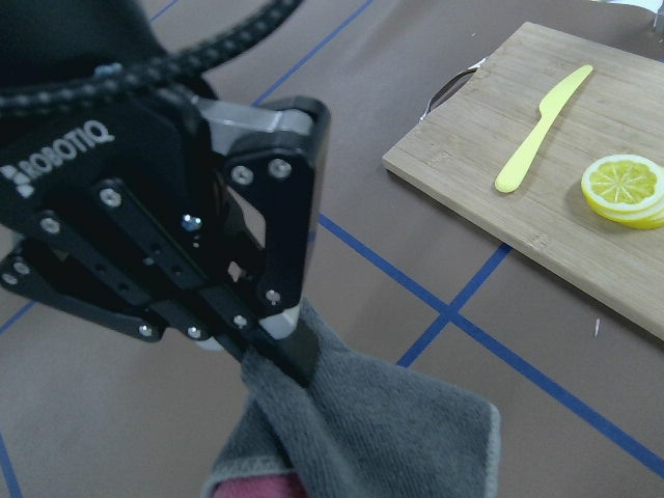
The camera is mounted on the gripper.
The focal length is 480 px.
Question: the depth at the spot at pixel (482, 258)? Round it. Reply in plain English.
Answer: It's roughly 43 centimetres from the lens.

Question: Distance of the spot at pixel (344, 162) from camera < 100 centimetres?
Answer: Yes.

Question: Quick one: the spot at pixel (269, 336) or the spot at pixel (48, 165), which is farther out from the camera? Reply in plain English.
Answer: The spot at pixel (269, 336) is the more distant one.

Question: I need the actual distance from the spot at pixel (344, 162) to the spot at pixel (177, 307), not the on-screen one. Round it. Reply in plain English.
Answer: roughly 40 centimetres

